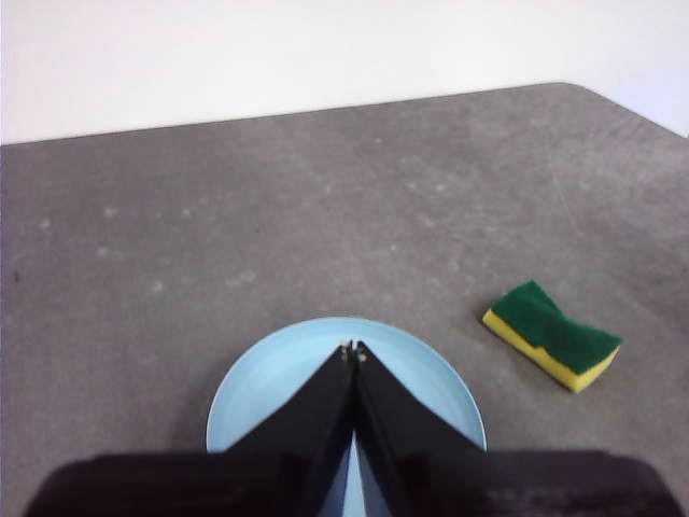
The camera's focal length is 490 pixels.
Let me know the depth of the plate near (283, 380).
approx. 40.9 cm
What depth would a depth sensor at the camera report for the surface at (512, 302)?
approx. 47.0 cm
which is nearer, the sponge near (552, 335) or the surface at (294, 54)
the sponge near (552, 335)
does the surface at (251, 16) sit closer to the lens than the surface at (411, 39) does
yes
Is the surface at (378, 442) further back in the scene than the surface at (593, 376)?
no
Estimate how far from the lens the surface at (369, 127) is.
approx. 82.7 cm
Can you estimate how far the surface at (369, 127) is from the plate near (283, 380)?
approx. 53.6 cm
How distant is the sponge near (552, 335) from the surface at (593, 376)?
approx. 4.8 cm
